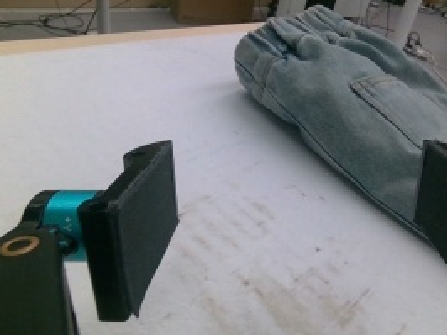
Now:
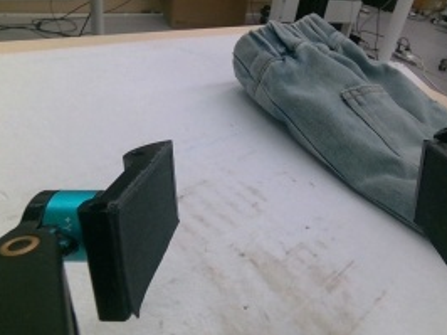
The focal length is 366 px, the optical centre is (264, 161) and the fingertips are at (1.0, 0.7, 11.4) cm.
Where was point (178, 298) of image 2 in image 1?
out of view
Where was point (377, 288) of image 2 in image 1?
[396, 321]
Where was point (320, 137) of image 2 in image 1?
[333, 139]
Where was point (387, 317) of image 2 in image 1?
out of view
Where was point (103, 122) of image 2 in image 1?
[98, 129]
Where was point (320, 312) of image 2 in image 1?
out of view
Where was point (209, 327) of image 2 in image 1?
out of view
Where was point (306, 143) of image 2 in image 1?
[318, 149]
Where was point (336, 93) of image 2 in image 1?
[346, 85]
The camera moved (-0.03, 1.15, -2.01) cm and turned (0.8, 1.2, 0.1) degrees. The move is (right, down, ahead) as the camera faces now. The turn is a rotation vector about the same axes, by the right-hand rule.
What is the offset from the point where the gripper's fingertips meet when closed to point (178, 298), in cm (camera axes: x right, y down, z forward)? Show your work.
In image 1: out of view, so can't triangulate
Depth by eye ≈ 16.9 cm
Right of the camera = (x - centre x) * depth / focal length = (178 - 264) * 16.9 / 366 = -4.0 cm
Down from the camera = (y - centre y) * depth / focal length = (298 - 161) * 16.9 / 366 = 6.3 cm
Offset = (right, down, depth) - fingertips = (-4.0, 6.3, 16.9) - (1.0, 0.7, 11.4) = (-5.0, 5.6, 5.5) cm
Is that point where the fingertips would close? no
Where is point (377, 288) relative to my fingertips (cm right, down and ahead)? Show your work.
In image 1: (396, 321)
Lens distortion: small
Without the rotation = (396, 321) rotated by (-0.8, -1.2, -0.1) degrees = (388, 326)
Parallax in y = 326 - 288 = 38 px
Pixels from centre = 326 - 161 = 165 px
Depth = (focal length * move down - pixels from centre * move ahead) / parallax = (366 * 1.15 - 165 * (-2.01)) / 38 = (420.9 - (-331.65)) / 38 = 752.55 / 38 = 19.8 cm
Right of the camera = (x - centre x) * depth / focal length = (377 - 264) * 19.8 / 366 = 6.1 cm
Down from the camera = (y - centre y) * depth / focal length = (288 - 161) * 19.8 / 366 = 6.9 cm
Offset = (right, down, depth) - fingertips = (6.1, 6.9, 19.8) - (1.0, 0.7, 11.4) = (5.1, 6.2, 8.4) cm
Is that point where the fingertips would close? no
